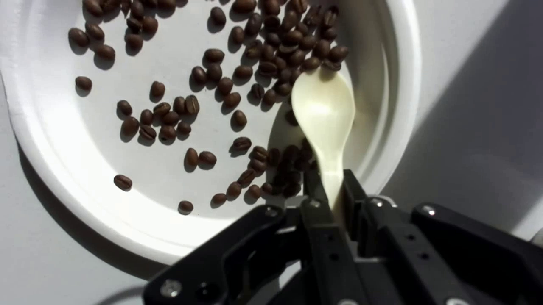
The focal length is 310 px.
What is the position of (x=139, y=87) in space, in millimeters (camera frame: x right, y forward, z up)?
(-78, 180, 39)

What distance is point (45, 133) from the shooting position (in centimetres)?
17.3

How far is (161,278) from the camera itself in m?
0.088

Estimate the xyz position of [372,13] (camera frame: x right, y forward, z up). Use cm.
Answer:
(5.1, 16.1, 7.3)

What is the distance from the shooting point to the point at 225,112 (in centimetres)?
18.6

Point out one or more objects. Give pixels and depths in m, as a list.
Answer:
- pale spoon (323, 106): 0.176 m

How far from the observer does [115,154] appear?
19.1 cm

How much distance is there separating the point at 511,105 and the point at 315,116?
122mm

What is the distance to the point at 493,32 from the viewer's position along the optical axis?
17.7cm

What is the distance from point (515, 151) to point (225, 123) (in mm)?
184

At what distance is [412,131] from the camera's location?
0.193 m

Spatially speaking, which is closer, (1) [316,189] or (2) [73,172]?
(1) [316,189]

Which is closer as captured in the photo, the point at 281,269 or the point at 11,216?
the point at 281,269

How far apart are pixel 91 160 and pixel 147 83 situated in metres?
0.059

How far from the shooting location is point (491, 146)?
0.196 meters

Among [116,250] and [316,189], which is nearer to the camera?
[316,189]

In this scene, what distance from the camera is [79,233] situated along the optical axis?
208mm

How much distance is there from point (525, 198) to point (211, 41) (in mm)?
225
